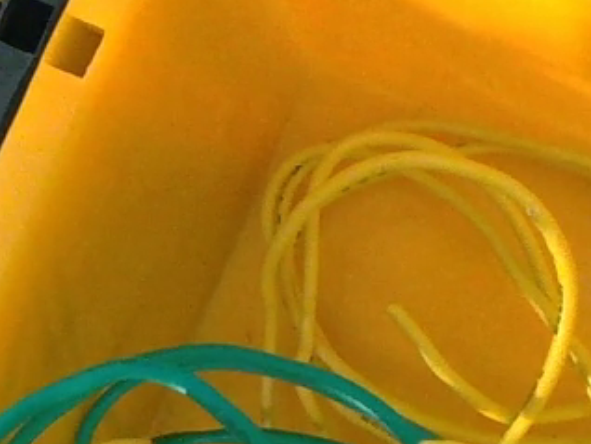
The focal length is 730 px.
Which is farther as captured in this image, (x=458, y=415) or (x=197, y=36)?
(x=458, y=415)

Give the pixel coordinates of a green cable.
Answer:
[210,357]

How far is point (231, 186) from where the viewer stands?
143 millimetres

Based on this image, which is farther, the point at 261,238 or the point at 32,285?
the point at 261,238

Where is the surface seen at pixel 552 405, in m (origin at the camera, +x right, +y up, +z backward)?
(0.047, -0.034, -0.135)

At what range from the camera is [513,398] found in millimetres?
145

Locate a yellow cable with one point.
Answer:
(556, 301)

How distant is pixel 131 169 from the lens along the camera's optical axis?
10.6 cm

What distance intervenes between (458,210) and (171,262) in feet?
0.189

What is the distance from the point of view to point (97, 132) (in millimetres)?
94

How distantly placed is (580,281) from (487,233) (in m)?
0.027

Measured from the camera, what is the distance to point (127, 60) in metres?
0.093

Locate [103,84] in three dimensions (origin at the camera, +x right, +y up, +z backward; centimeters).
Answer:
(-2.5, 1.8, -9.2)

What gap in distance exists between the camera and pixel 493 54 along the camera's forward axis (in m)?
0.104

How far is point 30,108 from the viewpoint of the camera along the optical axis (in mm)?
93

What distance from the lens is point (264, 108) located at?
140 mm

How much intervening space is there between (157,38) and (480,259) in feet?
0.266

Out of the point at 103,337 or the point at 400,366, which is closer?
the point at 103,337

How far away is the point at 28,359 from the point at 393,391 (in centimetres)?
7.6
